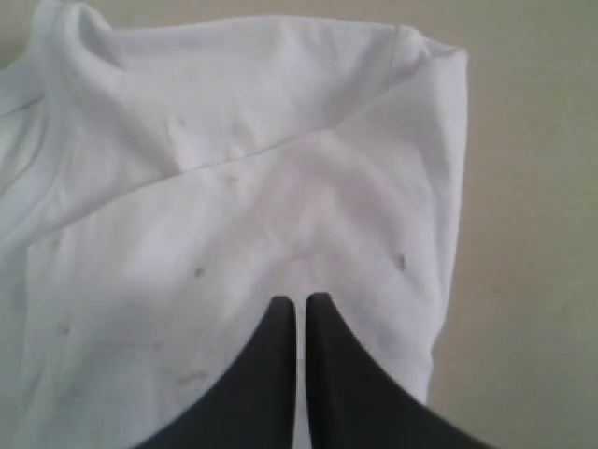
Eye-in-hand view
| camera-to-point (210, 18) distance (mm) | 198 |
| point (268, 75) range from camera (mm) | 171 |
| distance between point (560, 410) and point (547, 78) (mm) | 100 |
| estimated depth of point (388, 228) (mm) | 145 |
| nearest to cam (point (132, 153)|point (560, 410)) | point (560, 410) |
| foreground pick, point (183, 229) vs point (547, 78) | point (547, 78) |
